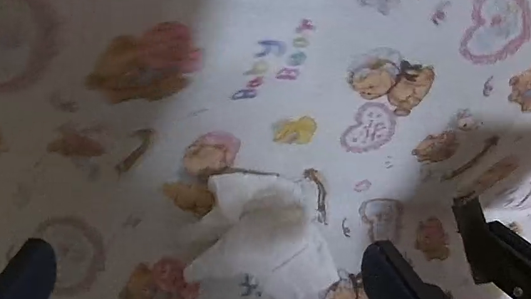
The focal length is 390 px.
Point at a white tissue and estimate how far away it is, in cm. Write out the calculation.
Pixel: (262, 230)
Edge pixels: (258, 279), (283, 178)
Apparent span = sqrt((283 - 258)^2 + (279 - 178)^2) = 104 px
True span: about 4.7 cm
Distance from the camera = focal length * true span / apparent span = 390 * 4.7 / 104 = 17.6 cm
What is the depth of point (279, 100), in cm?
14.7
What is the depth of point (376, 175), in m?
0.180
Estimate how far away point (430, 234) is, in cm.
20.3
